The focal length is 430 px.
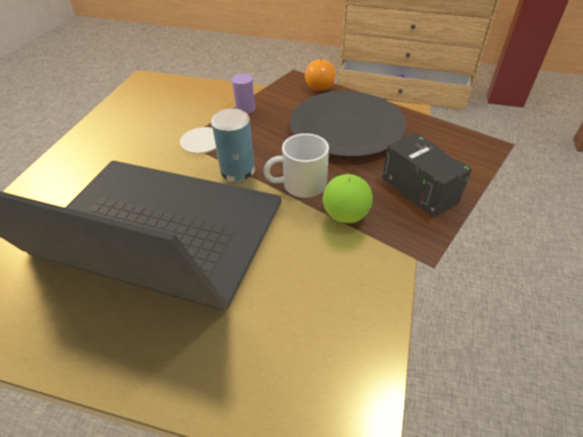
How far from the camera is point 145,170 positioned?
0.813 metres

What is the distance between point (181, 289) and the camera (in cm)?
57.5

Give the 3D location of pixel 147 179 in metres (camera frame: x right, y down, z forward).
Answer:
(-0.269, -0.072, 0.794)

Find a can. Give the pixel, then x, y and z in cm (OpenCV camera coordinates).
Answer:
(233, 144), at (-10.0, -12.8, 73.6)

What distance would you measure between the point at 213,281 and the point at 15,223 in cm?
26.4

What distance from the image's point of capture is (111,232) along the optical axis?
0.443 meters

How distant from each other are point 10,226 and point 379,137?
665mm

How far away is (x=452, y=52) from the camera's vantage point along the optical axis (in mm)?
2408

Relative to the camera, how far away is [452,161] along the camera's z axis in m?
0.710

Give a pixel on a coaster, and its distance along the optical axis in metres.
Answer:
[199,141], 0.889 metres

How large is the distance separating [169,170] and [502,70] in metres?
2.245

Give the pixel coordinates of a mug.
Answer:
[302, 172]

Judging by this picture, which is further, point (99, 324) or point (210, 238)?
point (210, 238)

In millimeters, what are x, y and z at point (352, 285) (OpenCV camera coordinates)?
(92, 100, 634)

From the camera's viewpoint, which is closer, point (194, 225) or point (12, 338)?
point (12, 338)

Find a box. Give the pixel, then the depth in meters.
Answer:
(425, 174), 0.696 meters

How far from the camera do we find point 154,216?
72.6 centimetres

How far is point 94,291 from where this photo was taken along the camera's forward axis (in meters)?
0.635

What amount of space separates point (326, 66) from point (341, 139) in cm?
21.5

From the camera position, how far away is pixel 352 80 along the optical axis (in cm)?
257.6
